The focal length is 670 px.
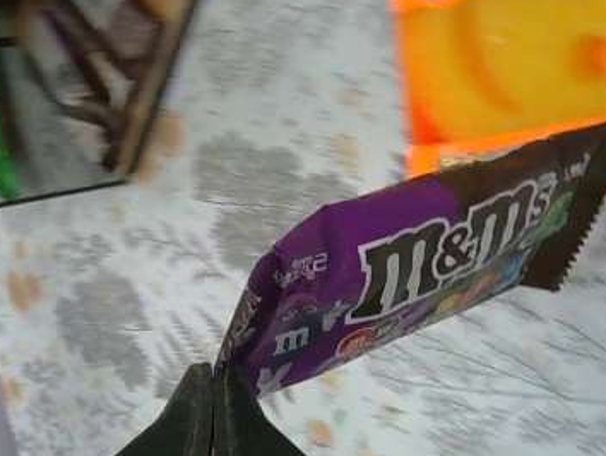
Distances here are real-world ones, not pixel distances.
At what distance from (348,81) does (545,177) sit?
0.583ft

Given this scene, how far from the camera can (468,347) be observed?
32.6cm

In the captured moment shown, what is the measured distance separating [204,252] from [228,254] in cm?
2.4

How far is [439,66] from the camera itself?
26.1 cm

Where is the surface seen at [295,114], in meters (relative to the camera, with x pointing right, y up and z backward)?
(-0.005, 0.059, -0.363)

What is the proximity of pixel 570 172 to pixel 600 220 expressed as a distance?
0.105 m

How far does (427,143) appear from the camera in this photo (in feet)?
0.888

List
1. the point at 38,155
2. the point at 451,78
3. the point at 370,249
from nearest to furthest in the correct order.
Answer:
the point at 370,249
the point at 451,78
the point at 38,155

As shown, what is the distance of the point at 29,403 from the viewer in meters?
0.700

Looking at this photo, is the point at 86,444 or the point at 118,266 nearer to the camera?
the point at 118,266

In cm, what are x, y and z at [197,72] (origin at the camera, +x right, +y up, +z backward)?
(-6.3, 9.1, -40.4)

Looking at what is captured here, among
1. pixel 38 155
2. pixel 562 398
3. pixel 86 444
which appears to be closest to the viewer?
pixel 562 398

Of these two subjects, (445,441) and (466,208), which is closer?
(466,208)

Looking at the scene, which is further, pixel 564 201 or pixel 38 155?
pixel 38 155

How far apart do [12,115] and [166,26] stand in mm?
245

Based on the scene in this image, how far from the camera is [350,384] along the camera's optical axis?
0.381 meters

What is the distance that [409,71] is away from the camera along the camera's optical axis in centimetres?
26.9

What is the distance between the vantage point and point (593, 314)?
285 mm

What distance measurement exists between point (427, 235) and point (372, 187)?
0.196m

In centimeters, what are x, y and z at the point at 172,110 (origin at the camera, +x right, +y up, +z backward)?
(-8.3, 7.4, -42.7)

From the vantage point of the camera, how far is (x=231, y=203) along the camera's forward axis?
1.348 feet

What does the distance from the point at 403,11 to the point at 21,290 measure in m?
0.516

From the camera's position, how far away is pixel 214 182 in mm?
417
